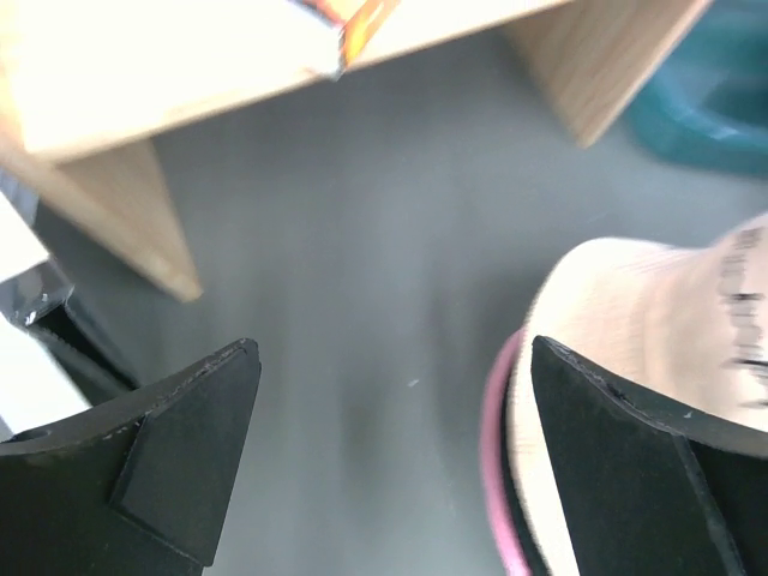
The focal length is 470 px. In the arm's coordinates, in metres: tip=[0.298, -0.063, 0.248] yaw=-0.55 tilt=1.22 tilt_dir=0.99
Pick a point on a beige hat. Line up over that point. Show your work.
Beige hat: pixel (667, 317)
Where the gripper would land: (376, 415)
Offset right in the picture ≈ 0.118 m
Offset up in the picture ≈ 0.023 m
Picture right, in the arm's axes = (cos(yaw), sin(yaw)) = (cos(-0.55), sin(-0.55)) = (0.853, -0.523)
Picture up, in the arm's axes = (-sin(yaw), cos(yaw)) = (0.523, 0.853)
Move = offset right × picture right + offset up × picture up = 0.118 × (0.853, -0.523) + 0.023 × (0.523, 0.853) = (0.113, -0.042) m
Target = tip + move = (0.298, -0.063) + (0.113, -0.042) = (0.411, -0.105) m
Distance to move = √(0.113² + (-0.042)²) = 0.121 m
Lined up to begin with (within 0.02 m)? 0.121 ≥ 0.02, so no
